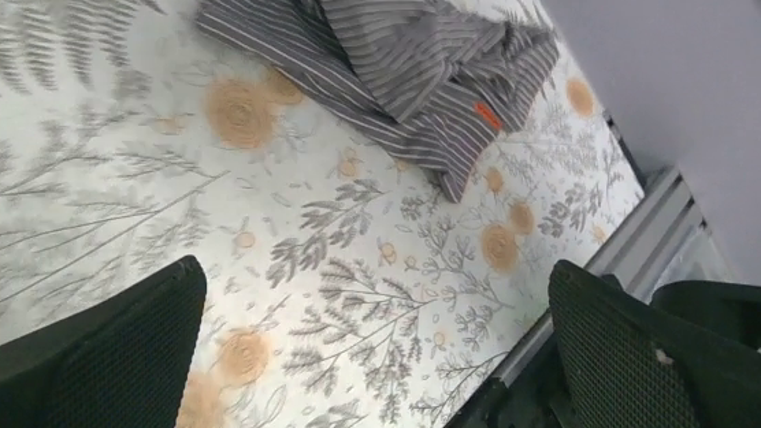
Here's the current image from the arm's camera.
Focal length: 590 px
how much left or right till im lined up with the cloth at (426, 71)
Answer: Right: 29 millimetres
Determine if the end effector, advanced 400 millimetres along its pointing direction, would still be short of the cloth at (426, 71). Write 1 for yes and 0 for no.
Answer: 0
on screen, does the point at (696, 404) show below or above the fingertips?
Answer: Below
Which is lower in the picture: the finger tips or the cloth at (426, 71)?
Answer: The finger tips
